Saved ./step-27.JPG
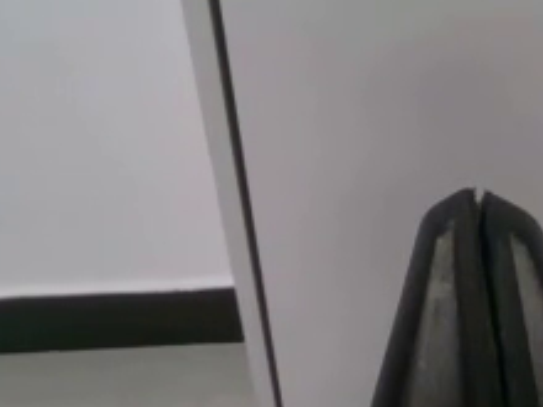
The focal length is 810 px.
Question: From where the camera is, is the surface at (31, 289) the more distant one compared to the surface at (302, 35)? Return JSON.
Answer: {"result": true}

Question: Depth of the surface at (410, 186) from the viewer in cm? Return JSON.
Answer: {"result_cm": 29.3}

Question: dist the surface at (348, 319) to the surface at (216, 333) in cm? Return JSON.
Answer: {"result_cm": 39.7}

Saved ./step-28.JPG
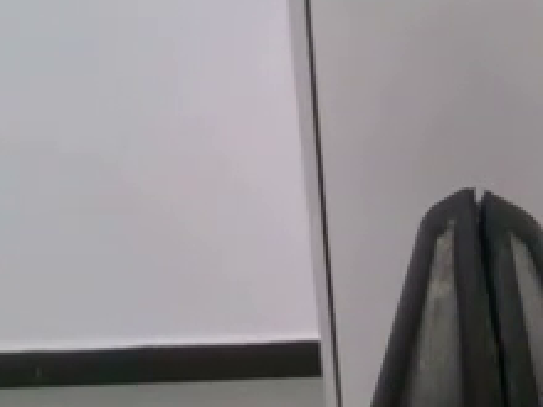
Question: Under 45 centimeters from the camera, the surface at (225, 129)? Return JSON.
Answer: {"result": false}

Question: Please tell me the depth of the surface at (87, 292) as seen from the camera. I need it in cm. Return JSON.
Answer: {"result_cm": 94.0}

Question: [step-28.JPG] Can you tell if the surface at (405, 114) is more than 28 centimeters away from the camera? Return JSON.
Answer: {"result": true}

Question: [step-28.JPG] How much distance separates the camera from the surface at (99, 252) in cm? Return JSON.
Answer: {"result_cm": 89.7}

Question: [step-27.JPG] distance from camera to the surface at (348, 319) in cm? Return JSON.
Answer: {"result_cm": 34.1}

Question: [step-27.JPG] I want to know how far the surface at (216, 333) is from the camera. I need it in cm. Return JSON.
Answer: {"result_cm": 72.4}

